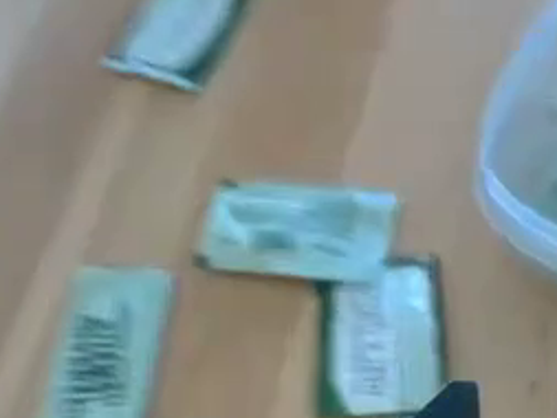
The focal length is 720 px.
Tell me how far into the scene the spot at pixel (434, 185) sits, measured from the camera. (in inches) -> Roughly 8.9 inches
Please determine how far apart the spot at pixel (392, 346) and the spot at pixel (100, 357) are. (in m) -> Roughly 0.092 meters
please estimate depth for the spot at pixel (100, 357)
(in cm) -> Roughly 23.4 centimeters
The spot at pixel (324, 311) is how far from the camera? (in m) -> Roughly 0.217 meters
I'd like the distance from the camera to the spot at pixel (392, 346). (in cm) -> Roughly 20.3 centimeters
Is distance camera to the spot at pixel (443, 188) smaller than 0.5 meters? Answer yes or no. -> Yes
